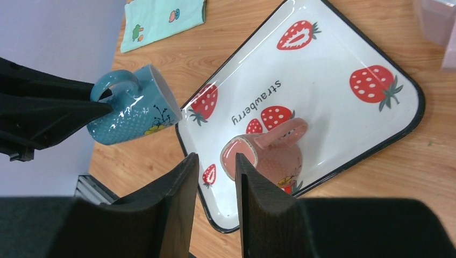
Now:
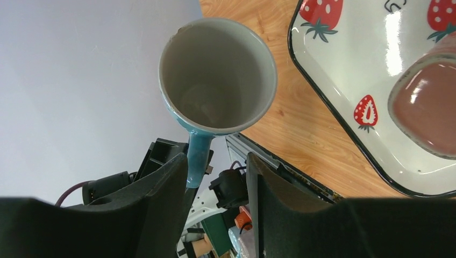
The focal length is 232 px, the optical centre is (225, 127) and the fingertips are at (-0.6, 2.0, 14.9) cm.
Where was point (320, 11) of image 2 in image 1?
[202, 107]
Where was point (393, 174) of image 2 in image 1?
[215, 217]
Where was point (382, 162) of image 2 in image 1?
[211, 209]
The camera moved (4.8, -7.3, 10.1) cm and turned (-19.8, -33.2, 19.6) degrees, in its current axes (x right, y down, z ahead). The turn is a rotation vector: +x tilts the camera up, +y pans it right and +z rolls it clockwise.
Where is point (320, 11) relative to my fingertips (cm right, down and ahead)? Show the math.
In image 1: (202, 107)
Lens distortion: small, but the shift is too small to rely on once the turn is undone
Depth ~ 28.7 cm
Right of the camera ~ 11.9 cm
Down from the camera ~ -14.5 cm
From the fingertips = (right, down, depth) - fingertips = (11.9, -14.5, 28.7) - (-0.6, 2.0, 14.9) = (12.5, -16.5, 13.8) cm
Between the fingers? no
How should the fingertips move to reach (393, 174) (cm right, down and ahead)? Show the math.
In image 1: (215, 217)
Lens distortion: small
With the camera's turn undone = (215, 217) rotated by (19.8, 33.2, -19.6) degrees = (379, 113)
Disparity in y = 113 - 174 = -61 px
Pixels from centre = 113 - 127 = -14 px
Depth = (focal length * move down - pixels from centre * move ahead) / disparity = (232 * (-7.3) - (-14) * 10.1) / (-61) = (-1693.6 - (-141.4)) / (-61) = -1552.2 / (-61) = 25.4 cm
Right of the camera ~ 18.6 cm
Down from the camera ~ 5.2 cm
From the fingertips = (right, down, depth) - fingertips = (18.6, 5.2, 25.4) - (-0.6, 2.0, 14.9) = (19.2, 3.2, 10.5) cm
Between the fingers? no
